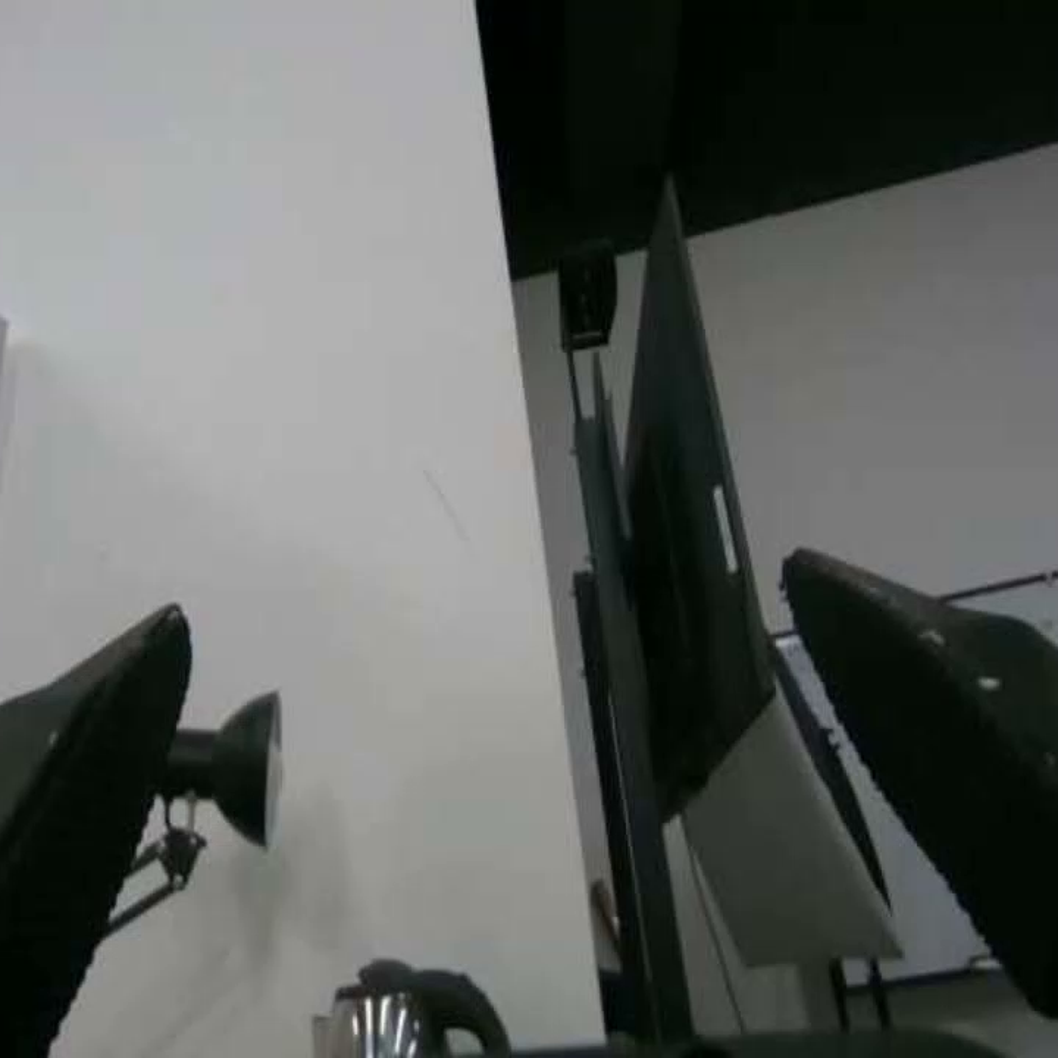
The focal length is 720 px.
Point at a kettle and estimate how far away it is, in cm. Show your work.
Pixel: (401, 1011)
Opposite edges: (332, 1008), (494, 1008)
Apparent span = 494 - 332 = 162 px
Physical span ~ 16.3 cm
Depth = focal length * physical span / apparent span = 720 * 16.3 / 162 = 72.4 cm
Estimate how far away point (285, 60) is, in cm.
120.8
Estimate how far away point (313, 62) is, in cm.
119.5
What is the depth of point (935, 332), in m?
2.99
